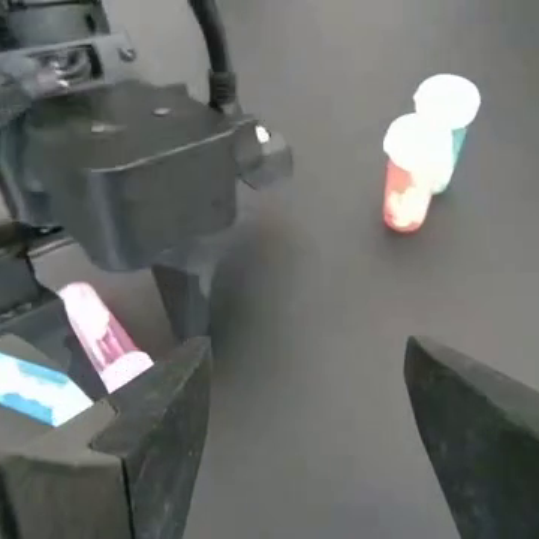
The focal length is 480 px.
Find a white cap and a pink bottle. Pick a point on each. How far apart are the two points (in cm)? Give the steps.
White cap: pixel (446, 98), depth ≈ 21.5 cm
Pink bottle: pixel (120, 361), depth ≈ 22.3 cm
Gap in the image plane ≈ 19.0 cm
Depth gap = 22.3 - 21.5 = 0.8 cm
Distance = √(gap in the image plane² + depth gap²) = √(19.0² + 0.8²) = 19.0 cm
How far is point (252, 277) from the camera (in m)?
0.258
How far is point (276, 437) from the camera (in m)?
0.219
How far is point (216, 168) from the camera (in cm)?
14.2
